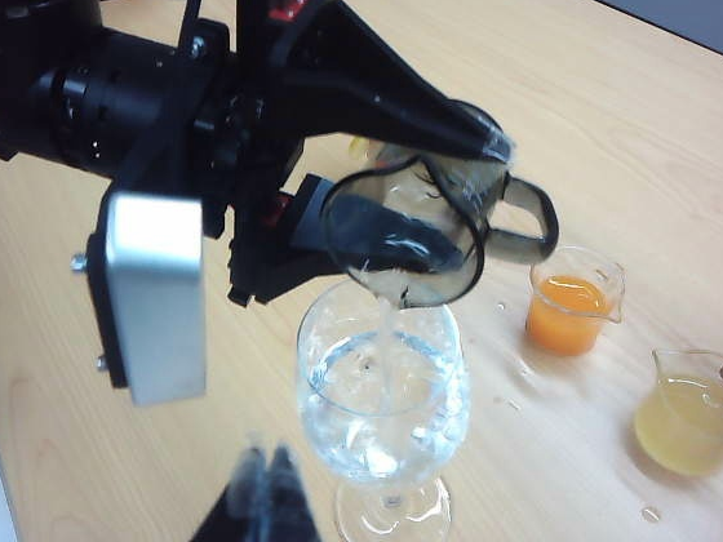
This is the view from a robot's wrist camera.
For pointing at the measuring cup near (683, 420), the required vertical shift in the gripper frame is down.
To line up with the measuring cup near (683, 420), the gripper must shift right.
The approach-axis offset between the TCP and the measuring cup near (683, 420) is 0.179 metres.
